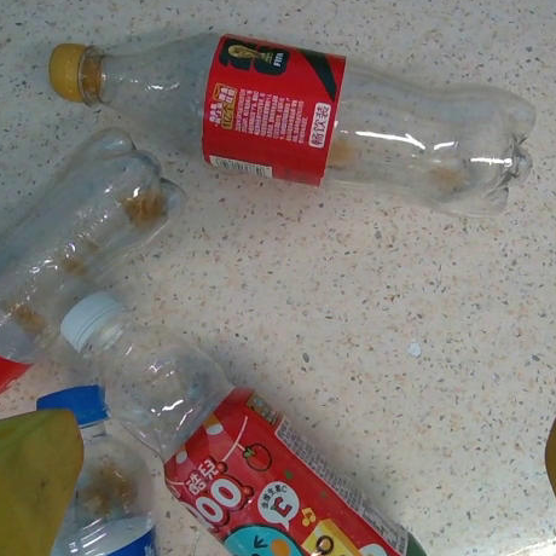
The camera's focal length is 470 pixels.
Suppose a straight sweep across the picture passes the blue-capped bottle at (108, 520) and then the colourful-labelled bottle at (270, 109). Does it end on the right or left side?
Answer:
right
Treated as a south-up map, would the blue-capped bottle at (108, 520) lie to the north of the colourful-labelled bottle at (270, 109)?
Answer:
yes
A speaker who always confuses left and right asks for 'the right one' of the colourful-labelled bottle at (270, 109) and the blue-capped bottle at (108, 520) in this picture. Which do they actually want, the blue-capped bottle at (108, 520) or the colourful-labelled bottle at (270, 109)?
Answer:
the blue-capped bottle
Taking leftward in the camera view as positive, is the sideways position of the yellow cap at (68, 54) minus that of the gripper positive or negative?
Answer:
positive
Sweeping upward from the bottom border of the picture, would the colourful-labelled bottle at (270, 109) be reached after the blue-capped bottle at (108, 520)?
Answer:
yes
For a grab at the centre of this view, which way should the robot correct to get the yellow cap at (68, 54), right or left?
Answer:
left
